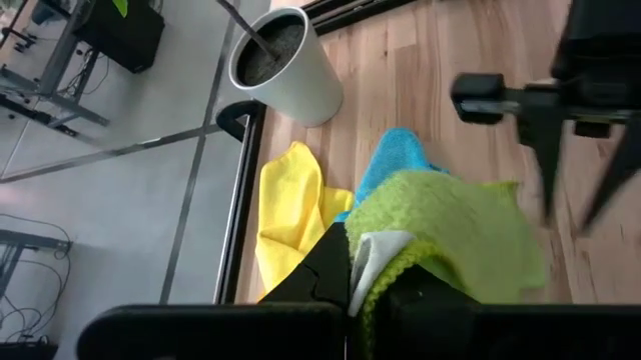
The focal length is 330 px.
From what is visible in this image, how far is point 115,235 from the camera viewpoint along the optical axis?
7.447 feet

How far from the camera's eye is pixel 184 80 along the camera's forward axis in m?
2.569

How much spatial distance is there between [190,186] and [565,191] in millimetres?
2040

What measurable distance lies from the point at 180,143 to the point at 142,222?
595mm

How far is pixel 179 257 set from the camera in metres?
1.870

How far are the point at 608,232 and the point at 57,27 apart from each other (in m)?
4.265

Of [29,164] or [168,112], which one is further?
[29,164]

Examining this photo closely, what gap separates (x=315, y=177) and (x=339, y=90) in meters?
0.141

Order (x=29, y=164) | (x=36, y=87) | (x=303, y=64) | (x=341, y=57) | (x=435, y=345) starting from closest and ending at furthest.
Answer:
(x=435, y=345), (x=303, y=64), (x=341, y=57), (x=36, y=87), (x=29, y=164)

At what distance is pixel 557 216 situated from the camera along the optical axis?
318 millimetres

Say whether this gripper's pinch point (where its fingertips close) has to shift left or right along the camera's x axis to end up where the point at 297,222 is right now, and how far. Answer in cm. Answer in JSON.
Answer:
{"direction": "left", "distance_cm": 4.4}

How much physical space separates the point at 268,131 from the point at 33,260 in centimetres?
323.5

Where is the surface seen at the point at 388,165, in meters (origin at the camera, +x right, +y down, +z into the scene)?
(0.081, -0.022, 0.401)

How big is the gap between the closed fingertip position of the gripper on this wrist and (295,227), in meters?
0.334

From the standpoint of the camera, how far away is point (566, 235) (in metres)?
0.309

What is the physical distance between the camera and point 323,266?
7.3 centimetres

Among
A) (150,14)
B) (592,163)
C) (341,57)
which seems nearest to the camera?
(592,163)

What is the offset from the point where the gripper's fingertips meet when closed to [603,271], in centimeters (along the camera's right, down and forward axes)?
(24.1, 6.0, 17.7)

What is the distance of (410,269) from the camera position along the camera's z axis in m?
0.072

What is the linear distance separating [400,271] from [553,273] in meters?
0.315

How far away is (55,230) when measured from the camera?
2.722 meters

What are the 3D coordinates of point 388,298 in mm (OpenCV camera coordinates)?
(13, 23, 65)

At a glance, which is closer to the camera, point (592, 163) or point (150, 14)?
point (592, 163)

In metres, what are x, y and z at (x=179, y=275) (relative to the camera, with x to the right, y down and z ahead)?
(-0.805, 0.521, 1.819)

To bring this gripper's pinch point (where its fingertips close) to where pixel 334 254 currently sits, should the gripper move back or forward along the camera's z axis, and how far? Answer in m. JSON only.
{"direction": "back", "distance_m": 0.030}

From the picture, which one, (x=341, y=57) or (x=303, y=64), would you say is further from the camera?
(x=341, y=57)

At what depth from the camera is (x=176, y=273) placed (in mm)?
1832
